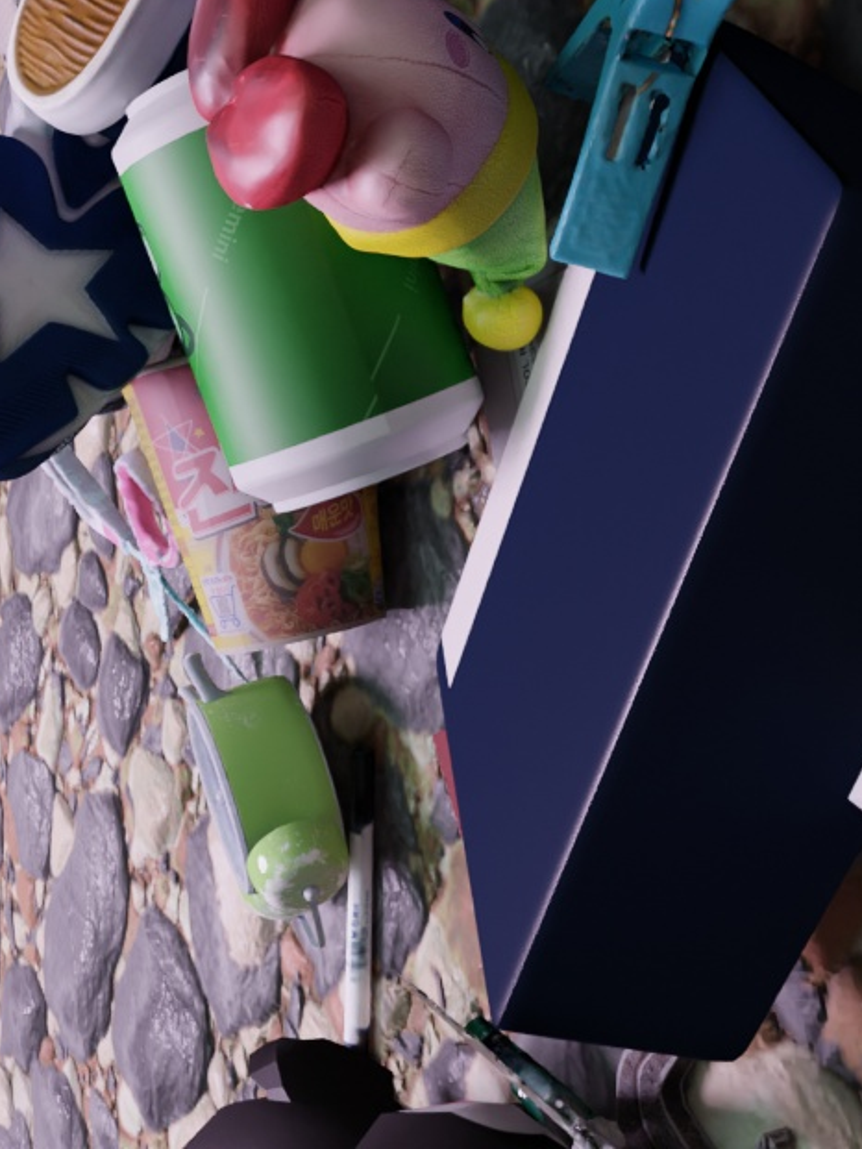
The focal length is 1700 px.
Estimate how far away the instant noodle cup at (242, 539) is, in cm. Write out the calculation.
Endpoints: (183, 360), (286, 643)
Actual span ~ 11.5 cm
Span in the image = sqrt((286 - 183)**2 + (643 - 360)**2) = 301 px
Distance from the camera = focal length * actual span / span in the image = 1700 * 11.5 / 301 = 65.0 cm
